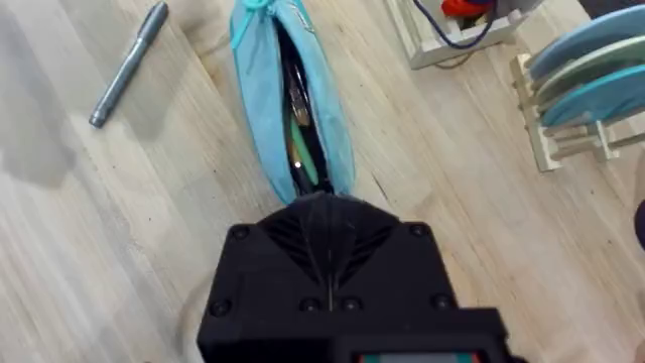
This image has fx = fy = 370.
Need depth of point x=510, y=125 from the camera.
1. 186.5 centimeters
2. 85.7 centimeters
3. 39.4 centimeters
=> 3.
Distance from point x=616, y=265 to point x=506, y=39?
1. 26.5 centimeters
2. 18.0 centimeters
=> 1.
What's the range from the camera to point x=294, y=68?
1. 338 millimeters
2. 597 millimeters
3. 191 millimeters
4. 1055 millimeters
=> 1.
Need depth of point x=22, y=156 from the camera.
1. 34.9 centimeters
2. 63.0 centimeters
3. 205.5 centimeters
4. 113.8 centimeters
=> 1.
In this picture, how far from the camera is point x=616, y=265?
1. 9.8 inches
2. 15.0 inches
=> 2.
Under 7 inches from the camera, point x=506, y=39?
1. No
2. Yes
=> 1.
